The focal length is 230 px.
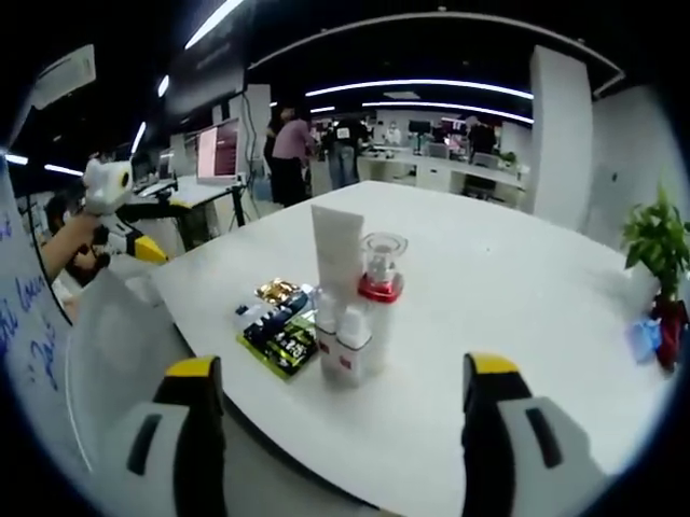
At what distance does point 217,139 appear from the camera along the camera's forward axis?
68.2 centimetres

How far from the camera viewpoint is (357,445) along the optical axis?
0.553 ft

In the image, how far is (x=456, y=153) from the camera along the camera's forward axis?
3644mm

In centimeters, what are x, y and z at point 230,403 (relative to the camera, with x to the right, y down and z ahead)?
(-13.6, 17.6, 20.7)

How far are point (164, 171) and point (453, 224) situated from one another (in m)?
1.820

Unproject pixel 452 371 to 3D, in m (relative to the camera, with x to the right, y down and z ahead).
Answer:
(0.138, 0.144, 0.237)

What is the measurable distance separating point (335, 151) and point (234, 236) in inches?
87.77

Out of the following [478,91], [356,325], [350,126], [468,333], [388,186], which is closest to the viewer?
[356,325]

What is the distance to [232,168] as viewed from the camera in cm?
66.7

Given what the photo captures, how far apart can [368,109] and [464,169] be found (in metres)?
3.602

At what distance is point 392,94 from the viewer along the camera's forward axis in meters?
4.137

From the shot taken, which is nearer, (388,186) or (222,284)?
(222,284)

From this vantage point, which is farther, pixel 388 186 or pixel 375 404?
pixel 388 186

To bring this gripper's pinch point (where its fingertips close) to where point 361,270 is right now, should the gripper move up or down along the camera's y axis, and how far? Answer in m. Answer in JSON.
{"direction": "up", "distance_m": 0.043}

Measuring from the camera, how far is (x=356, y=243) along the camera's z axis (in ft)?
0.638

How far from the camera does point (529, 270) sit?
414mm

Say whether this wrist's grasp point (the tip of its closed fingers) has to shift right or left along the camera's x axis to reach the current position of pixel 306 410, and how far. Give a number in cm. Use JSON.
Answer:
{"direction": "left", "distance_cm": 5.1}

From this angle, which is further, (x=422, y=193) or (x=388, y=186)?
(x=388, y=186)

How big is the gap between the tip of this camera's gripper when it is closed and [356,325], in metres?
0.060

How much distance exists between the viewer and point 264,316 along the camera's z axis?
0.339 m

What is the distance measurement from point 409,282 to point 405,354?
0.538 ft

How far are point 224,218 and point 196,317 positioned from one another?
188.2 cm

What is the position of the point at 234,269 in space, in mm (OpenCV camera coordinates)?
(-242, 28, 465)

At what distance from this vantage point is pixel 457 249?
51.6cm

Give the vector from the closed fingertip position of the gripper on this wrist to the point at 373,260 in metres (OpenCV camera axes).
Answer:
(0.014, -0.053, 0.061)

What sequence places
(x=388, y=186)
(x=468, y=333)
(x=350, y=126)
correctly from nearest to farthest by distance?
(x=468, y=333) < (x=388, y=186) < (x=350, y=126)

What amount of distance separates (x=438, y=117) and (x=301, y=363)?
210.49 inches
